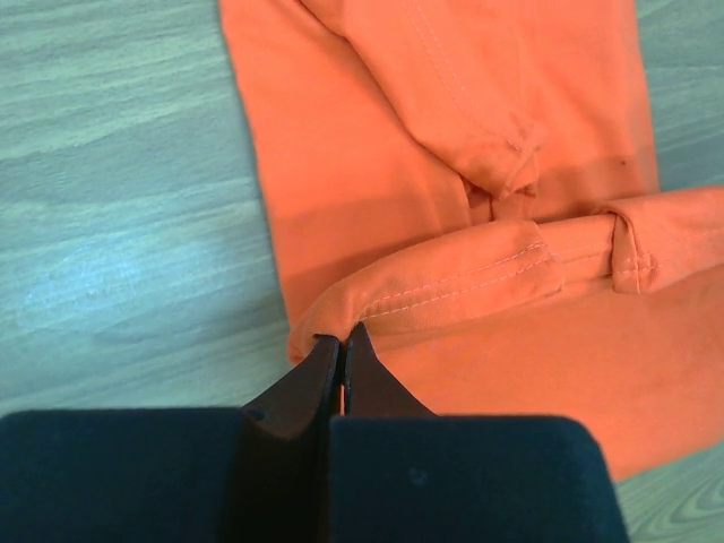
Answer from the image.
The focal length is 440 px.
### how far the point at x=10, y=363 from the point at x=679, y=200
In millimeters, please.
About 281 mm, straight-line.

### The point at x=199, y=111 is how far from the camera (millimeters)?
191 mm from the camera.

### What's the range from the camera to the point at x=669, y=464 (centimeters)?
The point at x=669, y=464 sits about 26.8 cm away.

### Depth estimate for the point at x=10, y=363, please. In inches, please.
Depth: 7.1 in.

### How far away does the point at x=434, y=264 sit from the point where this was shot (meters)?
0.153 m from the camera.

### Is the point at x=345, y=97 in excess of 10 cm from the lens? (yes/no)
yes

